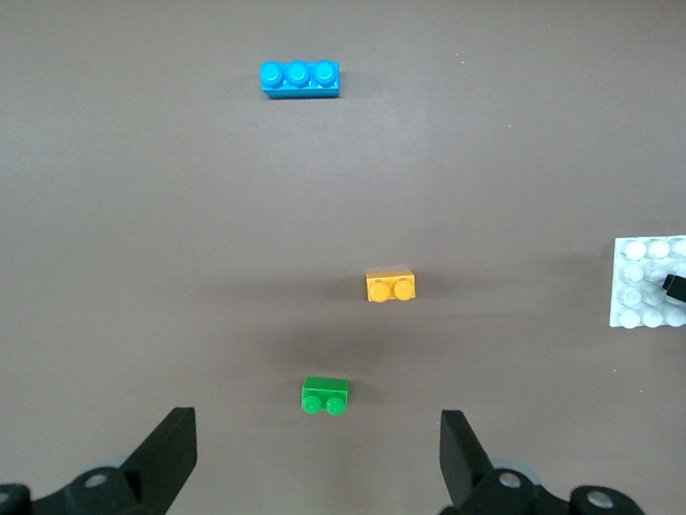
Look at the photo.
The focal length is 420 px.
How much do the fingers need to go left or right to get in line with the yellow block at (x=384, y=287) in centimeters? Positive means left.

-5.8

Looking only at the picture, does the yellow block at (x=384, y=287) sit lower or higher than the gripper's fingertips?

higher

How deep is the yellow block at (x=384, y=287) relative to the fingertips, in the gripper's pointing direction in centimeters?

37.2

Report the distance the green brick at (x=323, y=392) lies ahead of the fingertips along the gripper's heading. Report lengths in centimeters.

39.6

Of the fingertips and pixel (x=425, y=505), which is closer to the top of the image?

the fingertips

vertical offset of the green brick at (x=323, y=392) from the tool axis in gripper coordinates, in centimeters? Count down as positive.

15.2

